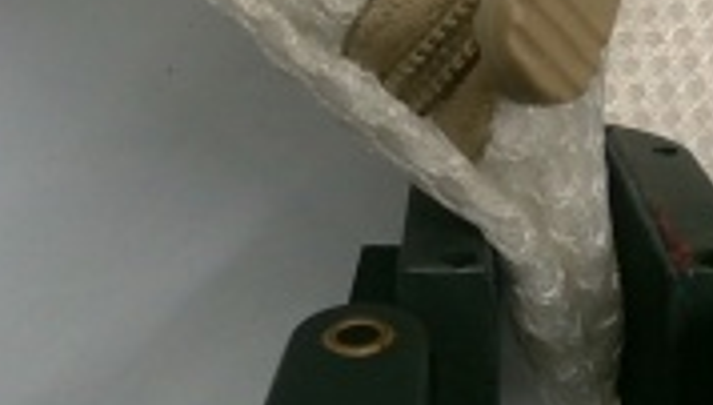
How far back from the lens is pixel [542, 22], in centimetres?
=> 7.8 cm
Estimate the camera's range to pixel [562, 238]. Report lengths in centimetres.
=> 8.3 cm
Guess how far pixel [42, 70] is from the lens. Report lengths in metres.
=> 0.116 m
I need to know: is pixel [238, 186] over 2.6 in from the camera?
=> Yep
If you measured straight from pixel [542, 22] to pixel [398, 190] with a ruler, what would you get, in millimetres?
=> 47 mm
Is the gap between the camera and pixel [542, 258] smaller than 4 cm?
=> Nope
